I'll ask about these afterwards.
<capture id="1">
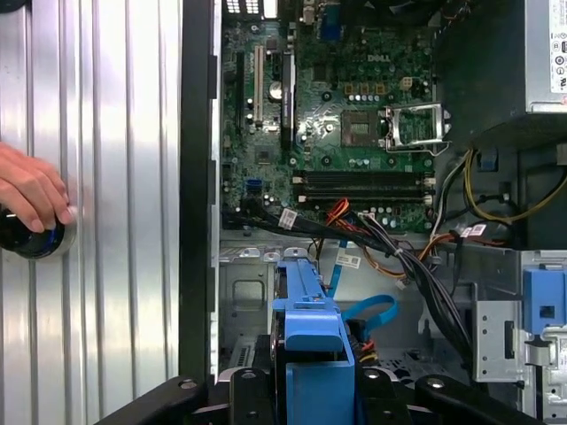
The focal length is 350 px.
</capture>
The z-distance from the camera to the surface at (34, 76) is 42 cm.
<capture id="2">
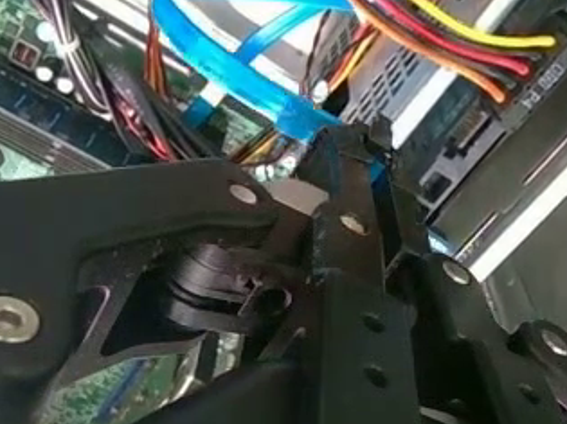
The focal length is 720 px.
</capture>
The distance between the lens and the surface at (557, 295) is 24 cm.
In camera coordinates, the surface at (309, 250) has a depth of 11 cm.
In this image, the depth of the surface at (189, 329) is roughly 11 cm.
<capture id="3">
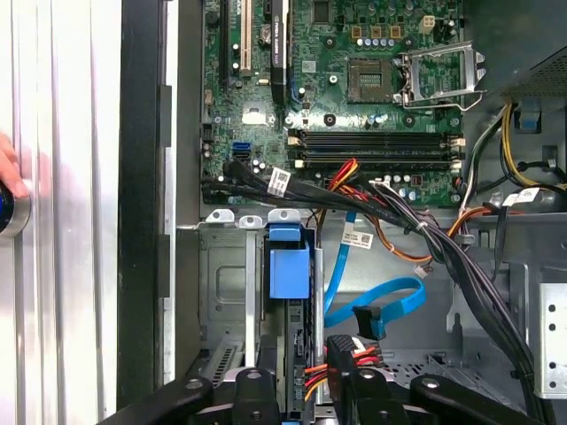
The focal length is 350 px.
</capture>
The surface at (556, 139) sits 34 cm from the camera.
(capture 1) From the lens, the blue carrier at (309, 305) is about 13 cm away.
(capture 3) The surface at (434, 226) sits 27 cm from the camera.
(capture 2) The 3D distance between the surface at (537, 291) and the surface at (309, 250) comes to 17 cm.
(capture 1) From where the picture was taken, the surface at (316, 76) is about 41 cm away.
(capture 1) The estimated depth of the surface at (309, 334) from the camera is 11 cm.
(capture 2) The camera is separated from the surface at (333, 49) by 25 cm.
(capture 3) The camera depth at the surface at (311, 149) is 32 cm.
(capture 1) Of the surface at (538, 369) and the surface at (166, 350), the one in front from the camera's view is the surface at (538, 369).
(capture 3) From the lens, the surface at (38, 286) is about 35 cm away.
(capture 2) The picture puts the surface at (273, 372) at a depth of 8 cm.
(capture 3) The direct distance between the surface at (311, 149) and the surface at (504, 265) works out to 21 cm.
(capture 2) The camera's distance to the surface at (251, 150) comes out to 27 cm.
